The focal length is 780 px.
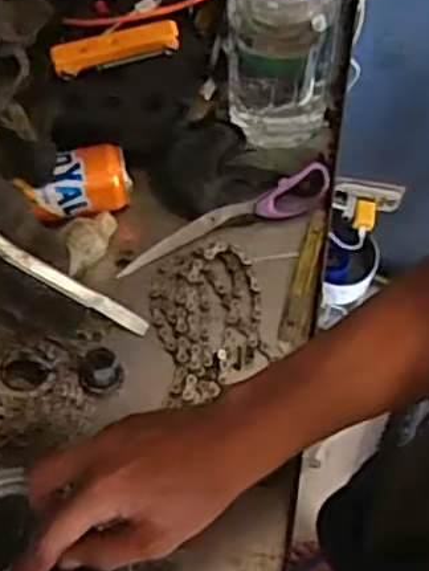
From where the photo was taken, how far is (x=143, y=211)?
0.689 metres

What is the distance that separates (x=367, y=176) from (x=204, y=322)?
73.5cm

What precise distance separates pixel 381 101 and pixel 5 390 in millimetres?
760

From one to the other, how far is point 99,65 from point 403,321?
36.7 cm

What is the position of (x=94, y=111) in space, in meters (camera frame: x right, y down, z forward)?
(-0.104, -0.151, 0.667)

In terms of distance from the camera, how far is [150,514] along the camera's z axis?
1.473 ft

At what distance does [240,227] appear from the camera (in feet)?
2.210

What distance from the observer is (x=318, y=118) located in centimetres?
72.5

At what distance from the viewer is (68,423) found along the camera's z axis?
0.599 m

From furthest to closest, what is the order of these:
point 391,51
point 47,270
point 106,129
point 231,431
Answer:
point 391,51 → point 106,129 → point 47,270 → point 231,431

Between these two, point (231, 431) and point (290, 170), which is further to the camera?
point (290, 170)

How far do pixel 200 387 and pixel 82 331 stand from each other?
107 millimetres

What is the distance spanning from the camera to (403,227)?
54.26 inches

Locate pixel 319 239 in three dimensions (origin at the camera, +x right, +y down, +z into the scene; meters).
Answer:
(0.090, -0.040, 0.660)

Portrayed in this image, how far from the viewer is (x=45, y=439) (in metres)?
0.593

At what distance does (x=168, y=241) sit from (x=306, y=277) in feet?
0.396

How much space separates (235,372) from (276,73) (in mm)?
280

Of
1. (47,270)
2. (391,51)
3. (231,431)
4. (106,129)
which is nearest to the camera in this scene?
(231,431)

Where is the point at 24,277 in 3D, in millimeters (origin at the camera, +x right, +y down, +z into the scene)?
(-149, -7, 607)

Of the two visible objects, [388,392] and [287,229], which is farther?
[287,229]

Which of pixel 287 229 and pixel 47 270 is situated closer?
pixel 47 270

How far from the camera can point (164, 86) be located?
0.680 m

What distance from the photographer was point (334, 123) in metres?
0.729
